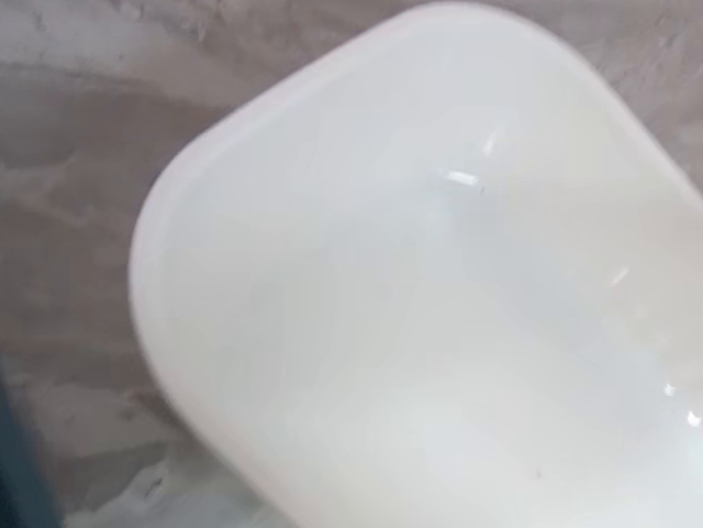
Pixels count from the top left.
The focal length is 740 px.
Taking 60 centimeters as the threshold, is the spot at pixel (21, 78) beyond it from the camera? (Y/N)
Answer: N.
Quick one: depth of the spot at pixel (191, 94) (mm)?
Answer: 285 millimeters or so.
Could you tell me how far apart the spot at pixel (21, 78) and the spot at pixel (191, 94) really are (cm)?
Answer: The distance is about 4.5 centimeters.
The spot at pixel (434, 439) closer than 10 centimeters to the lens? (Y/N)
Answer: N.
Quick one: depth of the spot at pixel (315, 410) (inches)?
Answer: It's roughly 9.4 inches from the lens.
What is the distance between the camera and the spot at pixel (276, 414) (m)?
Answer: Somewhere near 0.234 meters.
